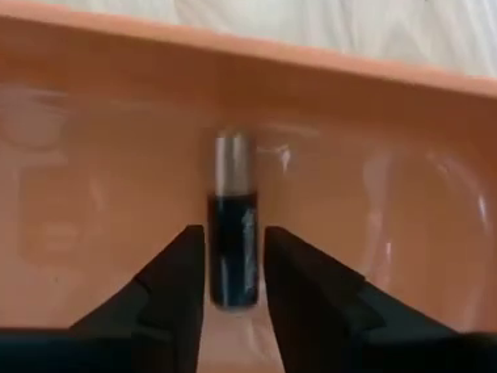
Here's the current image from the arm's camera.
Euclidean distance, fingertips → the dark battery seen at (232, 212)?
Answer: roughly 1.0 centimeters
